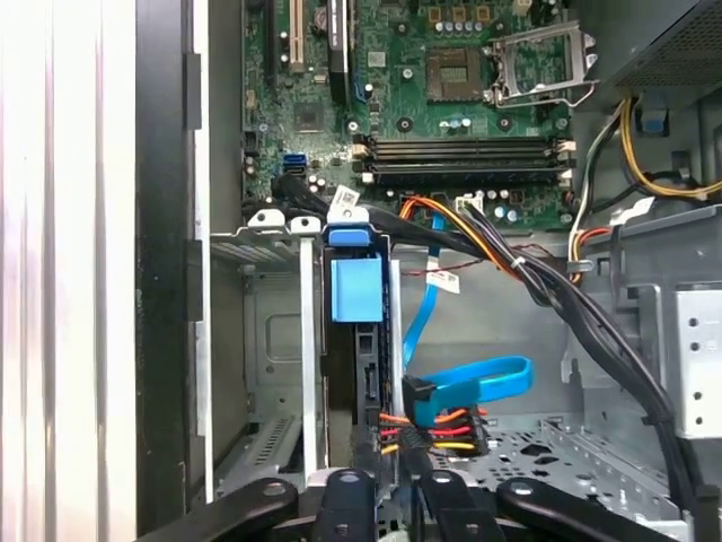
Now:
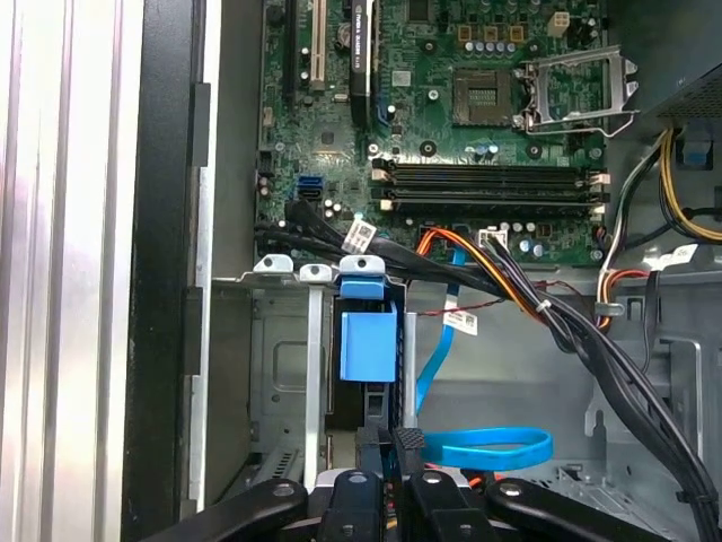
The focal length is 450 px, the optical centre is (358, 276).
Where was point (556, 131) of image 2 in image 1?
[524, 103]
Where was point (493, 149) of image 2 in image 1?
[466, 123]
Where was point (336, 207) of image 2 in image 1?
[320, 182]
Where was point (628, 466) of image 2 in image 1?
[604, 412]
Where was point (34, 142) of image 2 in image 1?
[20, 133]
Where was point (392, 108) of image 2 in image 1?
[369, 87]
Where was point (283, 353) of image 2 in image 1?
[275, 326]
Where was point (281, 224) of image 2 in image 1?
[268, 200]
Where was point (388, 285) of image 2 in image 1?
[373, 233]
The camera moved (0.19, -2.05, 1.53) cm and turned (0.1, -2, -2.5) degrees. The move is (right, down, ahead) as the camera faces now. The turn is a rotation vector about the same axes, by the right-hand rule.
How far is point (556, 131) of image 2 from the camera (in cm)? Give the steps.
In image 1: (524, 103)
Lens distortion: small
Without the rotation = (524, 103) rotated by (-0.1, 2, 2.5) degrees = (549, 109)
Parallax in y = 109 - 131 = -22 px
Pixels from centre = 109 - 276 = -167 px
Depth = (focal length * move down - pixels from centre * move ahead) / parallax = (450 * (-2.05) - (-167) * 1.53) / (-22) = (-922.5 - (-255.51)) / (-22) = -666.99 / (-22) = 30.3 cm
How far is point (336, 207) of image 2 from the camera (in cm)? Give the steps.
In image 1: (320, 182)
Lens distortion: small
Without the rotation = (320, 182) rotated by (-0.1, 2, 2.5) degrees = (340, 182)
Parallax in y = 182 - 207 = -25 px
Pixels from centre = 182 - 276 = -94 px
Depth = (focal length * move down - pixels from centre * move ahead) / parallax = (450 * (-2.05) - (-94) * 1.53) / (-25) = (-922.5 - (-143.82)) / (-25) = -778.68 / (-25) = 31.1 cm
